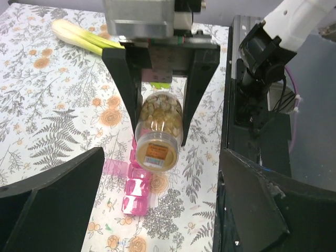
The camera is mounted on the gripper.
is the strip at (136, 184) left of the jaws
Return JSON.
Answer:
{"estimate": true}
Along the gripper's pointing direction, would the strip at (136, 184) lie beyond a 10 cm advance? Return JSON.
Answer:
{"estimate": false}
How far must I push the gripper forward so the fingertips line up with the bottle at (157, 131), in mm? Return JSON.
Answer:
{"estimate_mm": 41}
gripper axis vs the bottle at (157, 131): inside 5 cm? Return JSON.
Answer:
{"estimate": true}
